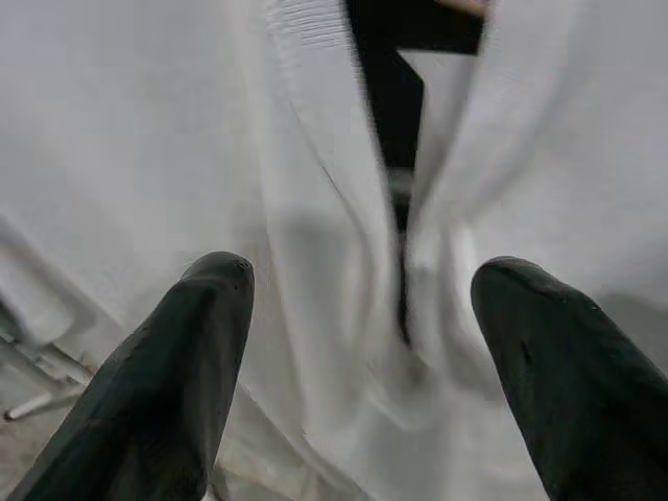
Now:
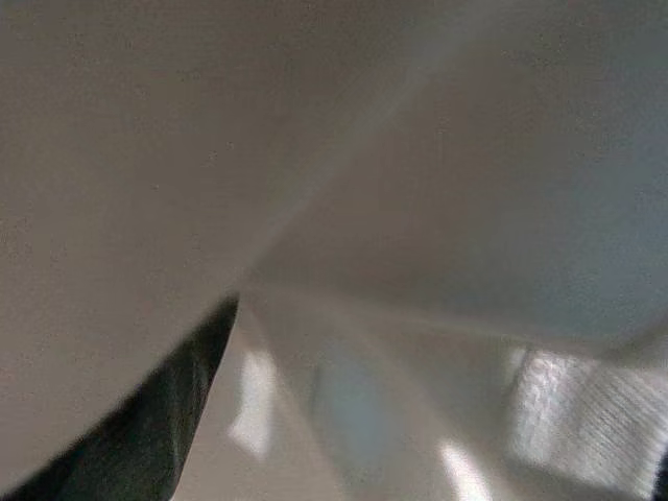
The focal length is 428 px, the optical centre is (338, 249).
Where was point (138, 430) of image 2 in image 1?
on the gripper
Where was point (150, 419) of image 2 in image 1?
on the gripper
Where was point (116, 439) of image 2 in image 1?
on the gripper
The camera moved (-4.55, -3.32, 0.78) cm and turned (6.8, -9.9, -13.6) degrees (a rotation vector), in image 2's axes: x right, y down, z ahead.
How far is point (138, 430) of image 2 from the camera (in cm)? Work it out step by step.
Same point in image 1: it moves with the camera, so can't triangulate
Depth by eye ~ 5.9 cm
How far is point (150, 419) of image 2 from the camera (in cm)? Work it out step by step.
Same point in image 1: it moves with the camera, so can't triangulate
Depth by eye ~ 6.2 cm
